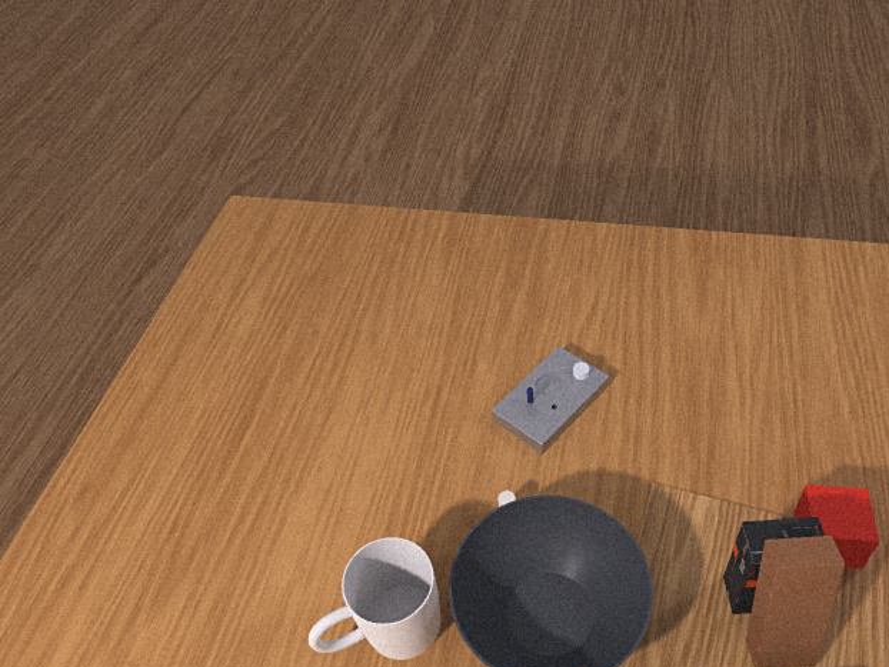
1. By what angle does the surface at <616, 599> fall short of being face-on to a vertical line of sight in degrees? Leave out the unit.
48
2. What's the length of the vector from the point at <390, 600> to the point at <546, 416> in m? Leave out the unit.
0.250
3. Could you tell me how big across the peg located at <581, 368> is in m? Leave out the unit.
0.017
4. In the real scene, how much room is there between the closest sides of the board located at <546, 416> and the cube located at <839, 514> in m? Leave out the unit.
0.229
